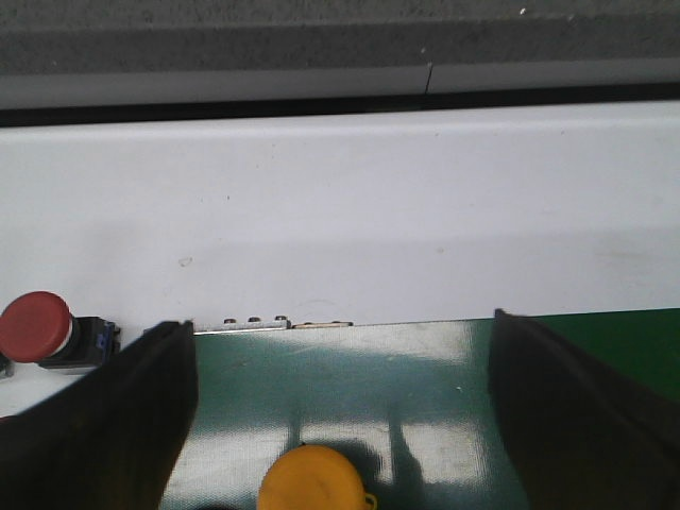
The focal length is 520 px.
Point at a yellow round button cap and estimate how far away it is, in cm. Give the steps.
Position in the image: (316, 481)
Endpoints: (265, 477), (360, 477)
Size in pixels = 360 - 265 = 95 px
Real size ≈ 3.9 cm
Depth = focal length × real size / size in pixels = 520 × 3.9 / 95 = 21.3 cm
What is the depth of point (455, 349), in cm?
27.1
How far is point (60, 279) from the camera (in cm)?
36.0
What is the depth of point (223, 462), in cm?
25.4
